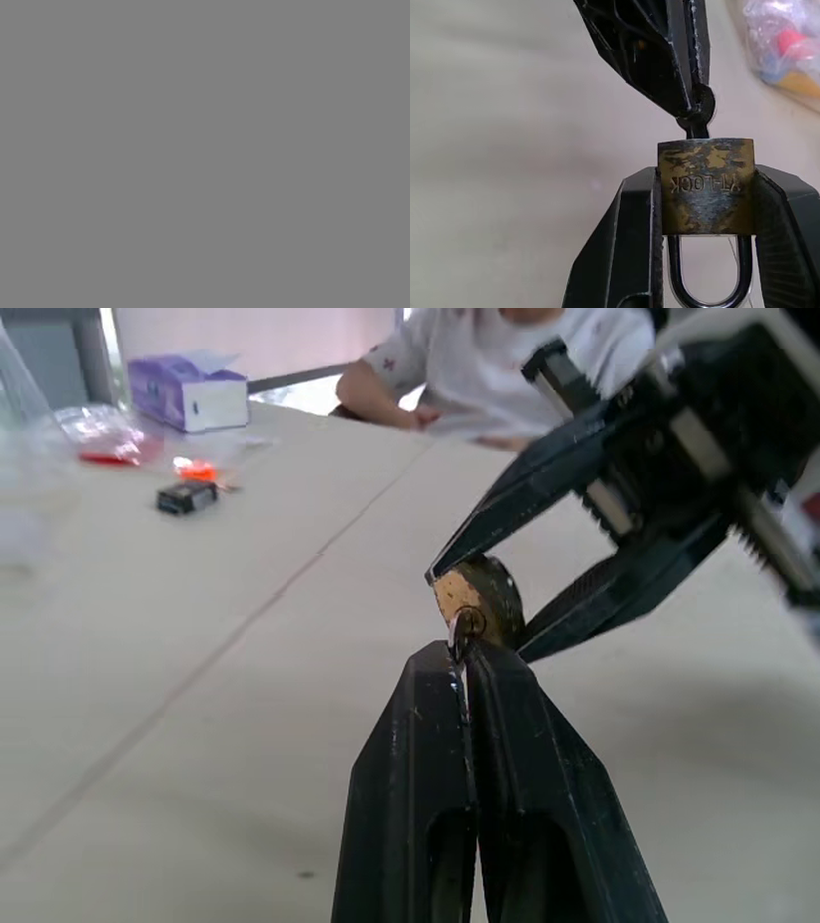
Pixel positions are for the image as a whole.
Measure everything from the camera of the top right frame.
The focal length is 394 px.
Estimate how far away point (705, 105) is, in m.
0.110
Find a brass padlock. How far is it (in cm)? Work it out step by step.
Position in the image: (706, 184)
Endpoints: (705, 234), (706, 139)
Size in the image = √((706 - 705)² + (234 - 139)²) = 95 px
Physical size ≈ 2.3 cm
Depth = focal length × physical size / size in the image = 394 × 2.3 / 95 = 9.5 cm
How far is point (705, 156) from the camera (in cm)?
9.7
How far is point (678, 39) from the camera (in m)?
0.100
